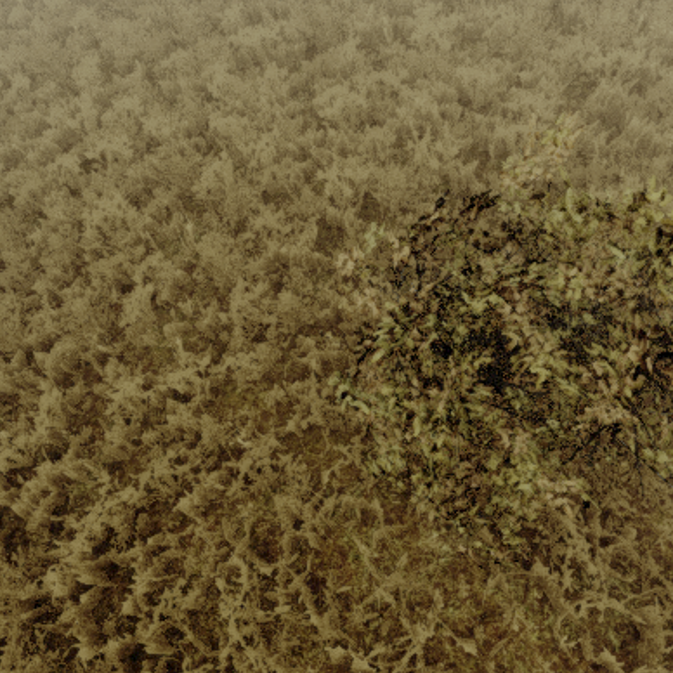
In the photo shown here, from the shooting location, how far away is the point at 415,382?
2.37m

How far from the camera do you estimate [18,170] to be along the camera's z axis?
6992 mm

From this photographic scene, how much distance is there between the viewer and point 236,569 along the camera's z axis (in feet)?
15.6

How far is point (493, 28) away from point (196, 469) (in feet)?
20.8

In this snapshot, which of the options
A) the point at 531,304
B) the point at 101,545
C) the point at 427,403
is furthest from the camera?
the point at 101,545

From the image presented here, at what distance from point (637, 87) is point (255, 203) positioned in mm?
4705

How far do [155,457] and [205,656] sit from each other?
1673 mm

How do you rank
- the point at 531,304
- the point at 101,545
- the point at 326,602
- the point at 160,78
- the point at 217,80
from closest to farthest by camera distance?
1. the point at 531,304
2. the point at 326,602
3. the point at 101,545
4. the point at 217,80
5. the point at 160,78

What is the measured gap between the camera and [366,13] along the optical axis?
7565 mm

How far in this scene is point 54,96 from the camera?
25.6 ft

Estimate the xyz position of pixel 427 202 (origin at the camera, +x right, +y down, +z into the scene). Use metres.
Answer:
(0.99, -1.53, 6.22)

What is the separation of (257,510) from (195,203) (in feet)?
12.3

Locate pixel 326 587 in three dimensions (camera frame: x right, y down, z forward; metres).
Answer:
(-0.11, 1.95, 4.67)

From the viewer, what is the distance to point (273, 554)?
4.81m

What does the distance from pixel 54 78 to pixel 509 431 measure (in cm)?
870

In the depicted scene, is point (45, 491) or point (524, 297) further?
point (45, 491)

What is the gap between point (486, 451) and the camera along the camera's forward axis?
3560 mm

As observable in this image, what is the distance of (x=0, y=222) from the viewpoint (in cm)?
598

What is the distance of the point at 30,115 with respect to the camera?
7374 millimetres

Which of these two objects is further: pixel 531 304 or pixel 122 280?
pixel 122 280

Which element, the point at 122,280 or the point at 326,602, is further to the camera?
the point at 122,280

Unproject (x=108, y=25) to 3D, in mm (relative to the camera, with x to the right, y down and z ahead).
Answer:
(-3673, -5010, 8061)

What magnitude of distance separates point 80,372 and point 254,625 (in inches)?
120
